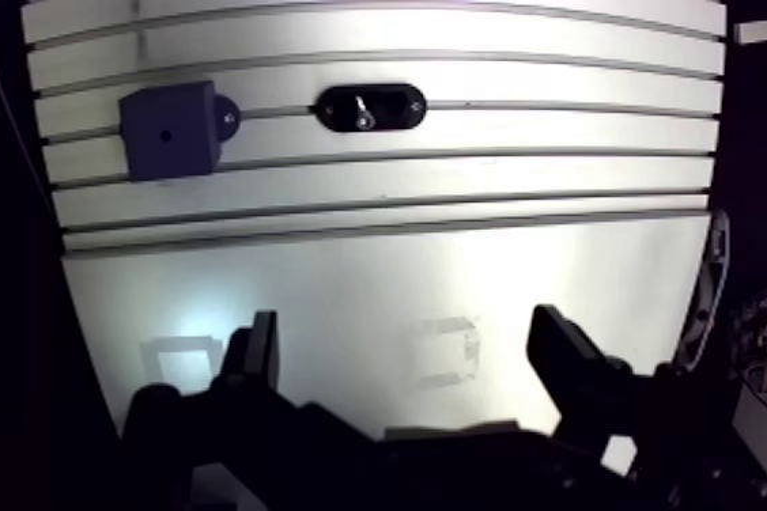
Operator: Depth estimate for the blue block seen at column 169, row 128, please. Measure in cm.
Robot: 41.5 centimetres
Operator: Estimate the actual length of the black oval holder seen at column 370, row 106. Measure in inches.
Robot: 4.3 inches
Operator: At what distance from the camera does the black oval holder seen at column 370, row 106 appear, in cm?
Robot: 46.7 centimetres
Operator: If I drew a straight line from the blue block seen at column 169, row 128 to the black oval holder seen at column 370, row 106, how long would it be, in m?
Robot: 0.183 metres
